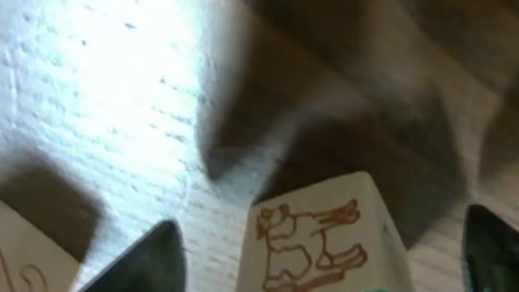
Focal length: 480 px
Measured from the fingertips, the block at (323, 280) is 0.6cm away.
